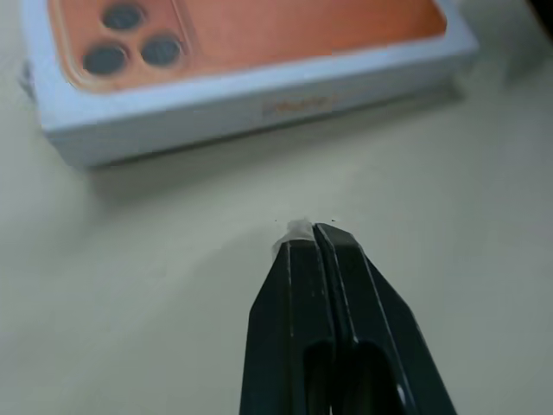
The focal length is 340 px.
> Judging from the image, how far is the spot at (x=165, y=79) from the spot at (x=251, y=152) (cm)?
4.4
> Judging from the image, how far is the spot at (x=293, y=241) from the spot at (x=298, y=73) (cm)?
7.3
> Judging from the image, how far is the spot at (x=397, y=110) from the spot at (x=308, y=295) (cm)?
12.3
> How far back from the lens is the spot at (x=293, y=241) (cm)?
8.0
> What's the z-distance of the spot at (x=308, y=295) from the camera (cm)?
6.5
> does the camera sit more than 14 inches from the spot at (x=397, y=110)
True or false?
False
